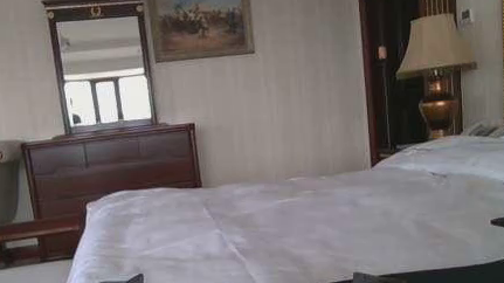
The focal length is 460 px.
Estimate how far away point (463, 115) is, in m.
2.821
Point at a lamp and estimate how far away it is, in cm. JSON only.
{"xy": [439, 50], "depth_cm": 252.5}
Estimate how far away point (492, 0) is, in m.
2.479
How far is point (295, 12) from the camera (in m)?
3.799
